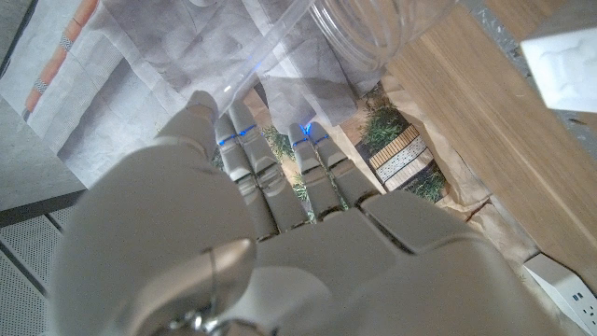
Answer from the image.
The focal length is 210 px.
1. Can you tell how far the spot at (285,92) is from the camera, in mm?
511 mm
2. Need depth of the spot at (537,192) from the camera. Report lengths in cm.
32.3 cm
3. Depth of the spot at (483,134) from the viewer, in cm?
33.3 cm
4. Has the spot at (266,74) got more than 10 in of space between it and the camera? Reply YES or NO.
YES
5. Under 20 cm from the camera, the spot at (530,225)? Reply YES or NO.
NO
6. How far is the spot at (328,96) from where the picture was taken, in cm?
48.0 cm
